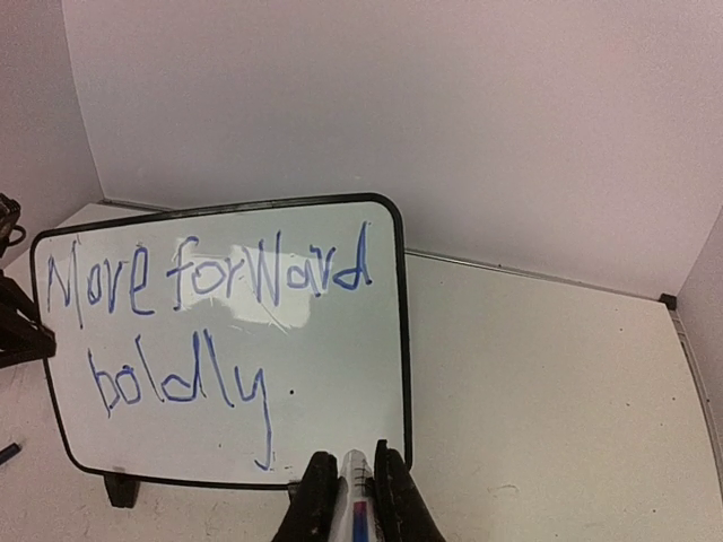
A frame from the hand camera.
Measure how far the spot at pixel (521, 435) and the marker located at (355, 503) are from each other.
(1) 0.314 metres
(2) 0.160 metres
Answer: 1
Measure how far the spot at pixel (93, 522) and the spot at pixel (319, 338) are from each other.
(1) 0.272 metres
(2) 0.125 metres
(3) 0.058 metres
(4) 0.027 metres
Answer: 1
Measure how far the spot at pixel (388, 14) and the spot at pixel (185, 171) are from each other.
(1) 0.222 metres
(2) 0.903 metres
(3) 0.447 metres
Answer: 3
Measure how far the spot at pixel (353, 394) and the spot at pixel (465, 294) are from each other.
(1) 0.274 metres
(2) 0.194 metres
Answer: 1
